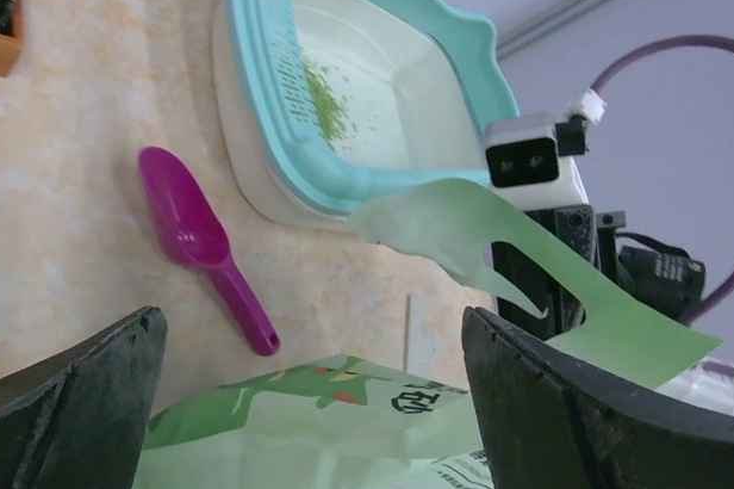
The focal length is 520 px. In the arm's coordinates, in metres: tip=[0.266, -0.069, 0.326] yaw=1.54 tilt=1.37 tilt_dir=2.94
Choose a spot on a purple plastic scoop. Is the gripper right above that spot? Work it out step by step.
Purple plastic scoop: pixel (190, 229)
Spot straight below the gripper: (26, 420)
Gap right in the image ≈ 0.099 m
Gap up in the image ≈ 0.180 m
Image right, in the arm's axes = (cos(yaw), sin(yaw)) = (cos(1.54), sin(1.54)) = (0.031, 1.000)
Image up, in the arm's axes = (-sin(yaw), cos(yaw)) = (-1.000, 0.031)
Move = gap right × image right + gap up × image up = 0.099 × (0.031, 1.000) + 0.180 × (-1.000, 0.031) = (-0.177, 0.105) m
Target = tip + move = (0.266, -0.069) + (-0.177, 0.105) = (0.089, 0.036) m
Distance to move = √((-0.177)² + 0.105²) = 0.206 m
Lined up (within 0.02 m)? 0.206 ≥ 0.02, so no
